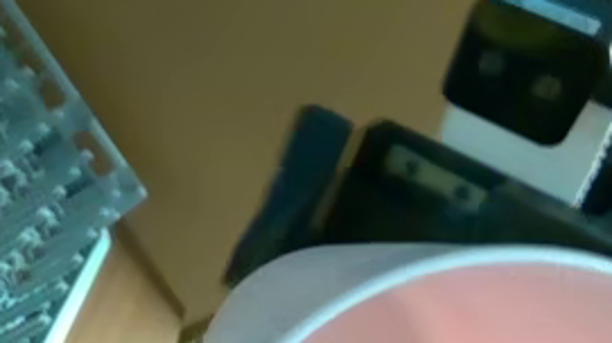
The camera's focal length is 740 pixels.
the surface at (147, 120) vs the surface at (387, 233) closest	the surface at (387, 233)
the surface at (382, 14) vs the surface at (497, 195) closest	the surface at (497, 195)
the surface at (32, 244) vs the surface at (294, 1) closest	the surface at (32, 244)
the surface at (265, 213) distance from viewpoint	23.1 centimeters
